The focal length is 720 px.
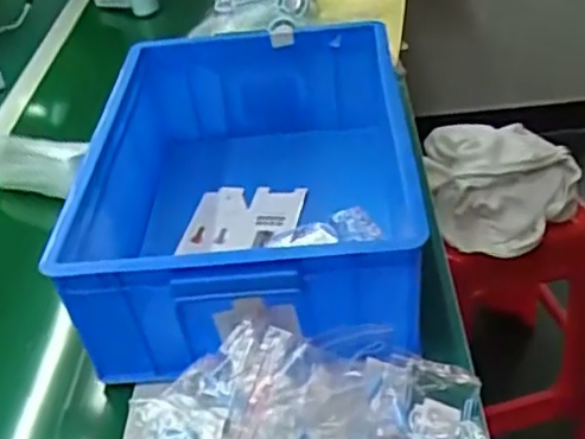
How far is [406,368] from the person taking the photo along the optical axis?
2.279ft

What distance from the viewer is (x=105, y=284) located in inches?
25.70

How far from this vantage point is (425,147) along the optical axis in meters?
1.21

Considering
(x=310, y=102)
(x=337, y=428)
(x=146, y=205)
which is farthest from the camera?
(x=310, y=102)

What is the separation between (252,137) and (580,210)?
528 mm

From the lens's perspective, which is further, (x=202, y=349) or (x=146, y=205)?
(x=146, y=205)

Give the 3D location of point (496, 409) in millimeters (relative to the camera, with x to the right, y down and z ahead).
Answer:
(371, 346, 1302)

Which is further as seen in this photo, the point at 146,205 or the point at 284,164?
the point at 284,164

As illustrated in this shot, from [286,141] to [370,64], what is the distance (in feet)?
0.60

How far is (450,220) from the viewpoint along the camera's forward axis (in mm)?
1123

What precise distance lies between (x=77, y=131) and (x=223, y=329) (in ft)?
3.33

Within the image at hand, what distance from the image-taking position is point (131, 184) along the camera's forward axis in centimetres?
87.8

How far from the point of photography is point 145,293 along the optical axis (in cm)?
65.9

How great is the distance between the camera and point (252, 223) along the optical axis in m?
0.92

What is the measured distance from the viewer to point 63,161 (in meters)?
0.97

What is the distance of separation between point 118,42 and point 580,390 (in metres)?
1.17

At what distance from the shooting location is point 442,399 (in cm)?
66.4

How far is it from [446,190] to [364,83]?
0.703 ft

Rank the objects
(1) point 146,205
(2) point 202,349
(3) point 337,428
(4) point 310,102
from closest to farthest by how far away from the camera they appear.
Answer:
1. (3) point 337,428
2. (2) point 202,349
3. (1) point 146,205
4. (4) point 310,102

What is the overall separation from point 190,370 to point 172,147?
0.44m

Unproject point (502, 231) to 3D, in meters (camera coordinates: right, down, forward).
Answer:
(0.328, 0.019, 1.117)

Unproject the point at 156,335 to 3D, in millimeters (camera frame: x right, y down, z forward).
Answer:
(-130, 110, 696)

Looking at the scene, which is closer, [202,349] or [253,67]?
[202,349]
